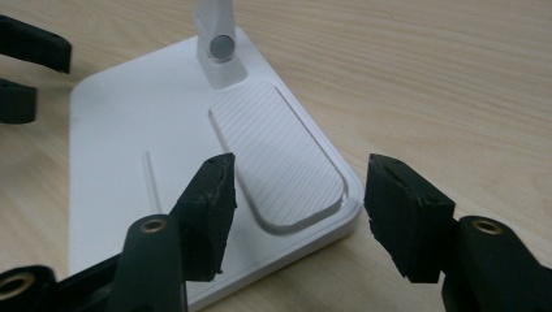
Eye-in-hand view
the point at x=56, y=198 z distance from camera: 14.9 cm
estimated 3D distance, the point at x=388, y=105 to the point at x=345, y=20: 10.2 cm
direct distance the point at x=214, y=152–the point at x=267, y=250: 5.3 cm
closer one (the point at x=214, y=152, the point at x=70, y=126): the point at x=214, y=152
point-to-point distance the point at x=70, y=126–the point at x=56, y=198: 4.6 cm
distance from camera to the point at x=388, y=105: 16.7 cm
more remote of the point at x=279, y=299 and the point at x=345, y=20: the point at x=345, y=20
the point at x=267, y=250 distance to camera: 11.5 cm
